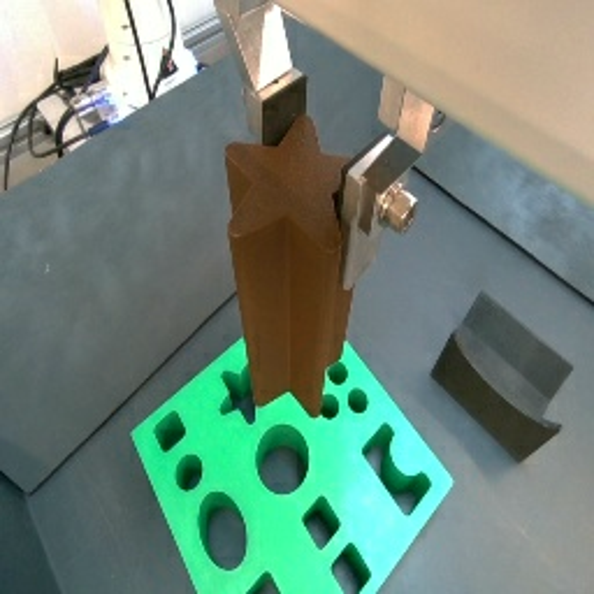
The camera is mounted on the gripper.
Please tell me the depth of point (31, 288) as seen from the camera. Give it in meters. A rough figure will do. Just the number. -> 0.37
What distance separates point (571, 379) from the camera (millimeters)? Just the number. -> 461
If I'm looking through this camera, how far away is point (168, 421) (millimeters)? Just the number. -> 388
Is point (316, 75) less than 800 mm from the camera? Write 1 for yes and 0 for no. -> 1
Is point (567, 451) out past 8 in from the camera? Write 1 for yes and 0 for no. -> 1
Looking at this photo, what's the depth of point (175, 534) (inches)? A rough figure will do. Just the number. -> 13
